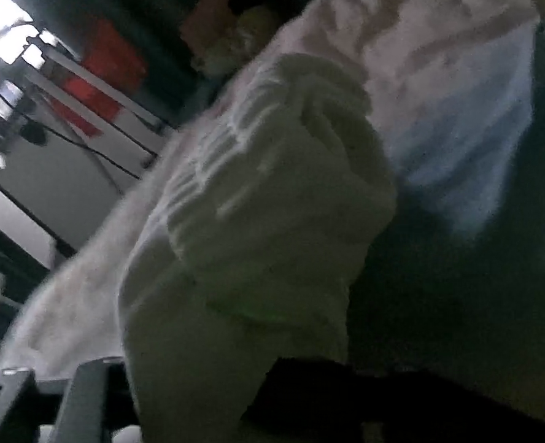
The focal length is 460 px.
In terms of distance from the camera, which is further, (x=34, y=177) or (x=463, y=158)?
(x=34, y=177)

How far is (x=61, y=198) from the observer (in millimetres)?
1718

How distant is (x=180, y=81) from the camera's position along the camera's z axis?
139.3cm

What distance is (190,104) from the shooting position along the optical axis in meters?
1.30

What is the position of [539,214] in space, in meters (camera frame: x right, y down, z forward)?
(0.140, -0.005, 0.209)

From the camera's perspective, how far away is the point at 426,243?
24.6 cm

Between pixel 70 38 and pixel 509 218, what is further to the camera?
pixel 70 38

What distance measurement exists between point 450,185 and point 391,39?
0.18m

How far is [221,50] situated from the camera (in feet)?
3.77

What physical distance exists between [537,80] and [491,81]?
0.120ft

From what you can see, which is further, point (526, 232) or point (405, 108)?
point (405, 108)

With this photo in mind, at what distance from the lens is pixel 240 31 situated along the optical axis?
106.9cm

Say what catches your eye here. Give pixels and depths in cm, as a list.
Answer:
- light blue cloth (506,121): 25.3 cm

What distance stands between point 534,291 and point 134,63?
1123 mm

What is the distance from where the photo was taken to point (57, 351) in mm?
513

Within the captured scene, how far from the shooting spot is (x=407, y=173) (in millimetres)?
290

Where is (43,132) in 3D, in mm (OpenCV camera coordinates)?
(-864, -351, 1570)

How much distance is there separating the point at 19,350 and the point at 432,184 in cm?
60.2
